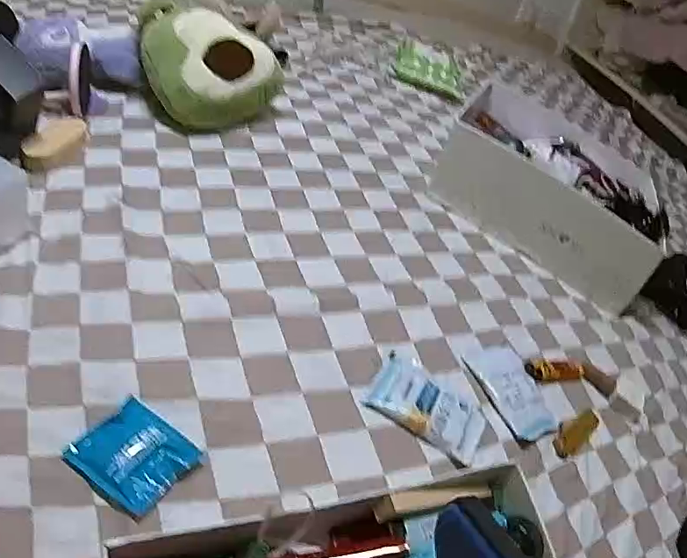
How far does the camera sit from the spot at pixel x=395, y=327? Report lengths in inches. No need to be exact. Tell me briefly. The spot at pixel x=395, y=327 lies at roughly 19 inches from the camera.
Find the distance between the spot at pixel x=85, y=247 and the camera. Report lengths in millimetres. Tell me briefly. The range from the camera to the spot at pixel x=85, y=247 is 436 millimetres.
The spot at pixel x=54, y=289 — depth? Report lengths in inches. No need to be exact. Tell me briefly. The spot at pixel x=54, y=289 has a depth from the camera of 15 inches.
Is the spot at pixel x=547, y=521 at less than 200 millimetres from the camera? no
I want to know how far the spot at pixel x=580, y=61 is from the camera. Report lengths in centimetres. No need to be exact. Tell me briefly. The distance from the camera to the spot at pixel x=580, y=61 is 161 centimetres.
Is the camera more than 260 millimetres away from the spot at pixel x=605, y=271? yes
